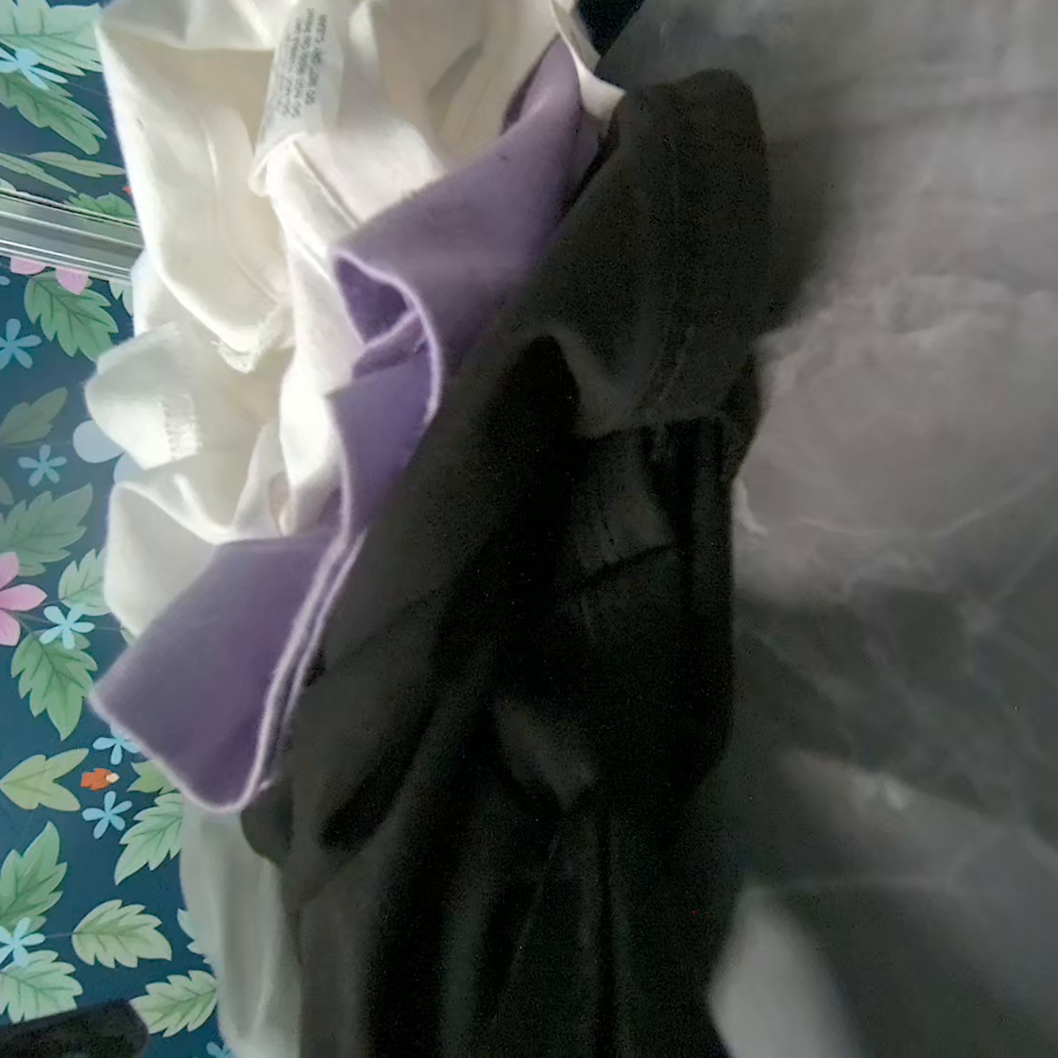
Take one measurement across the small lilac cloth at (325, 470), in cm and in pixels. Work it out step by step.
Actual span ≈ 14.3 cm
Endpoints: (163, 766), (561, 44)
Span in pixels = √((561 - 163)² + (766 - 44)²) = 824 px
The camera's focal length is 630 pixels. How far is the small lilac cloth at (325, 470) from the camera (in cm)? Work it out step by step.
Distance from the camera = focal length × actual span / span in pixels = 630 × 14.3 / 824 = 10.9 cm
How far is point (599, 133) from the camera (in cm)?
11.5
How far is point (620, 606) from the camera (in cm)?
10.6
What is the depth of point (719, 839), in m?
0.105
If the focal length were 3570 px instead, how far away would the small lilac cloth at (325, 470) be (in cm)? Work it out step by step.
Distance from the camera = focal length × actual span / span in pixels = 3570 × 14.3 / 824 = 62.0 cm
